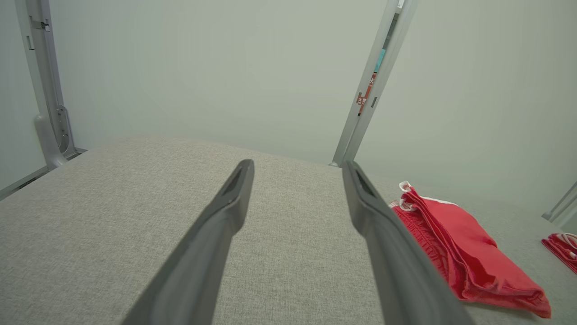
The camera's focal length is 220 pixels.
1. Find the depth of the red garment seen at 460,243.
I'd say 0.248 m.
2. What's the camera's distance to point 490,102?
Approximately 0.713 m.
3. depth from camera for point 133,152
It's about 0.373 m away.
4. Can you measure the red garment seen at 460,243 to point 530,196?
Best guess: 1.035 m.
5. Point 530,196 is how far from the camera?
The depth is 0.876 m.
